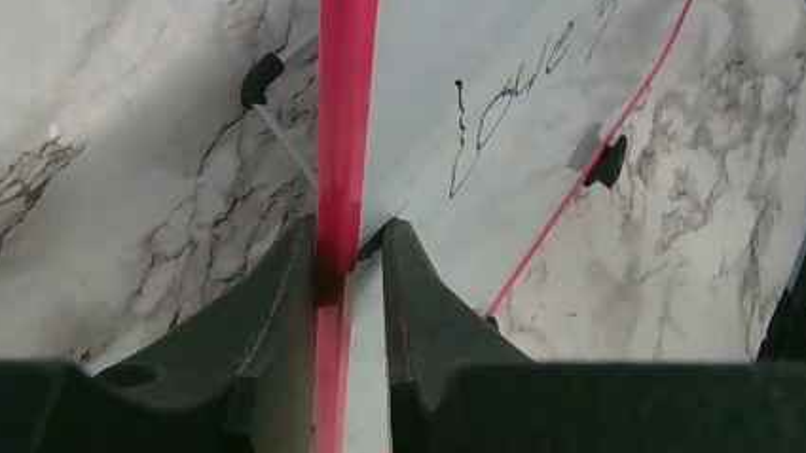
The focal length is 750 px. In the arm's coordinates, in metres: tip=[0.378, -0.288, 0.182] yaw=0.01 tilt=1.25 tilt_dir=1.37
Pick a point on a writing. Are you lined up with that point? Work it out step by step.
Writing: pixel (562, 52)
Spot straight below the gripper: (135, 305)
Gap right in the picture ~ 0.068 m
Gap up in the picture ~ 0.059 m
Picture right, in the arm's axes = (cos(yaw), sin(yaw)) = (cos(0.01), sin(0.01)) = (1.000, 0.010)
Picture up, in the arm's axes = (-sin(yaw), cos(yaw)) = (-0.010, 1.000)
Move = gap right * picture right + gap up * picture up = 0.068 * (1.000, 0.010) + 0.059 * (-0.010, 1.000) = (0.067, 0.060) m
Goal = tip + move = (0.378, -0.288) + (0.067, 0.060) = (0.445, -0.228) m
Distance to move = sqrt(0.067**2 + 0.060**2) = 0.090 m
Lined up (within 0.02 m)? 0.090 >= 0.02, so no
